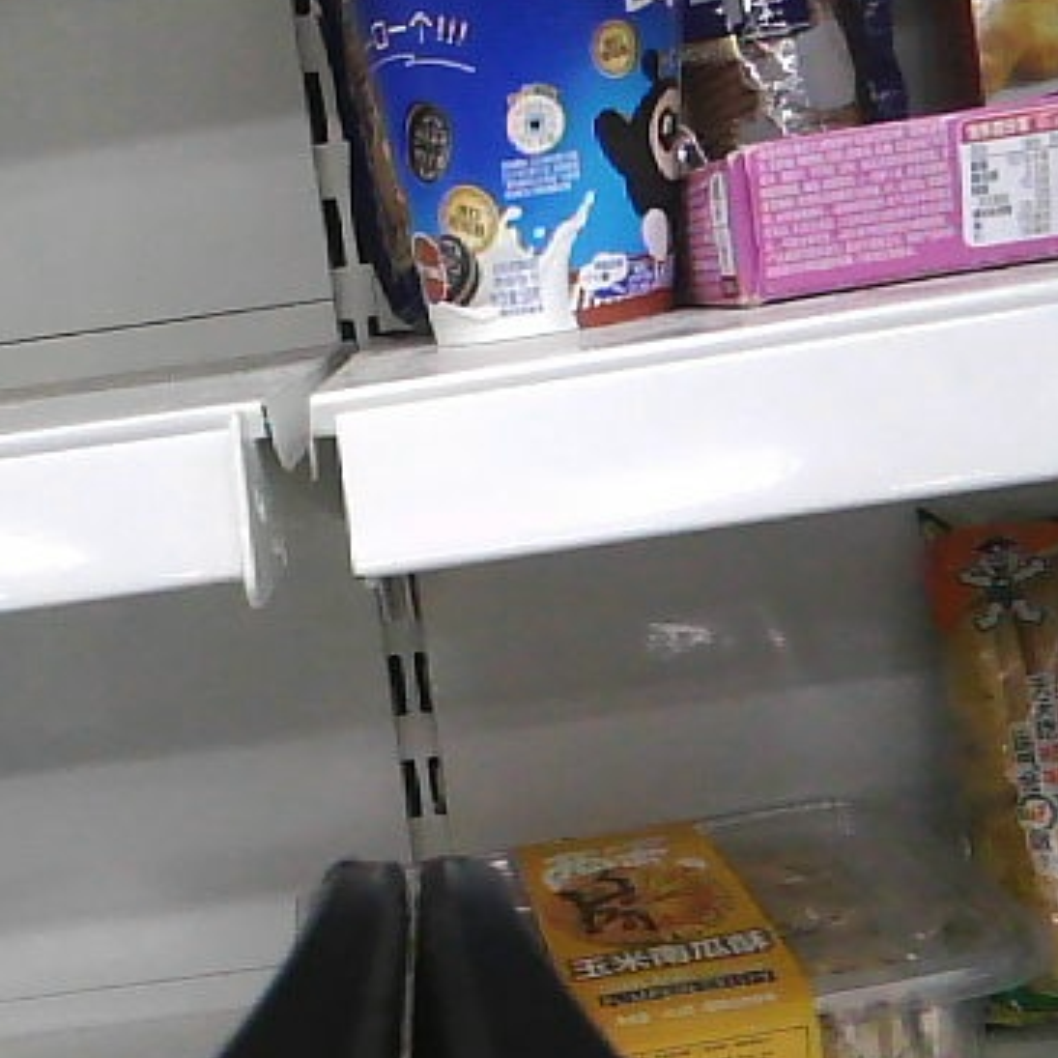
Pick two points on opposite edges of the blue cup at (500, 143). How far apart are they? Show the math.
Real size ≈ 7.8 cm
Edges: (392, 151), (690, 129)
Apparent size = √((690 - 392)² + (151 - 129)²) = 299 px
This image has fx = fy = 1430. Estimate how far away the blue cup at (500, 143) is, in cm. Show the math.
Distance from the camera = focal length · real size / apparent size = 1430 · 7.8 / 299 = 37.3 cm
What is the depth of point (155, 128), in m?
0.60
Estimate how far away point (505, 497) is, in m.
0.24
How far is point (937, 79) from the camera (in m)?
0.54
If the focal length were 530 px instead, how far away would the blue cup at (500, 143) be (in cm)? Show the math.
Distance from the camera = focal length · real size / apparent size = 530 · 7.8 / 299 = 13.8 cm
